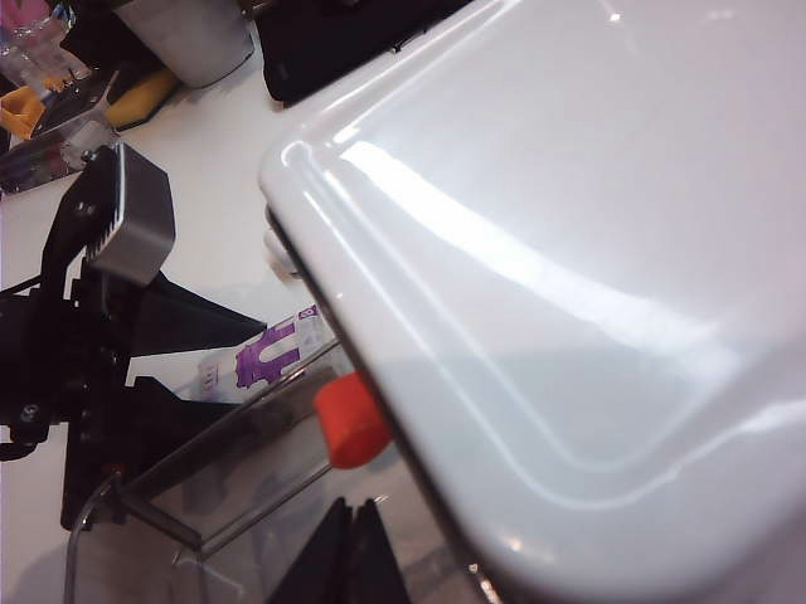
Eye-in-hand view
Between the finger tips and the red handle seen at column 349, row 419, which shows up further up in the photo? The red handle seen at column 349, row 419.
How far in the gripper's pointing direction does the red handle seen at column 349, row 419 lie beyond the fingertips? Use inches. Approx. 0.4 in.
